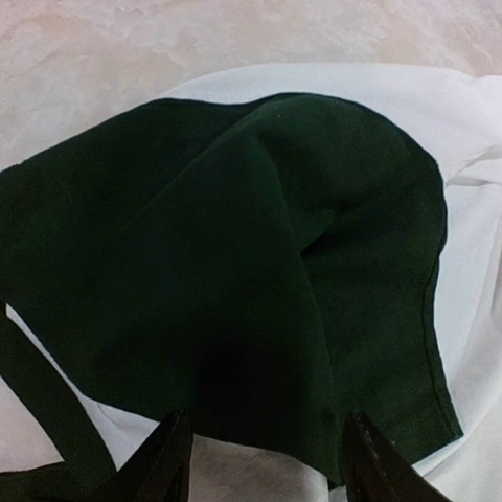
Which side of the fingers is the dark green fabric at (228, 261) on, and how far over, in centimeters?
1.5 cm left
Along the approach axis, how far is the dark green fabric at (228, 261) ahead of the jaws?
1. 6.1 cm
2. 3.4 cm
1.
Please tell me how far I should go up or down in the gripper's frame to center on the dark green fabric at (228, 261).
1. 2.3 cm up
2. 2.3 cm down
1.
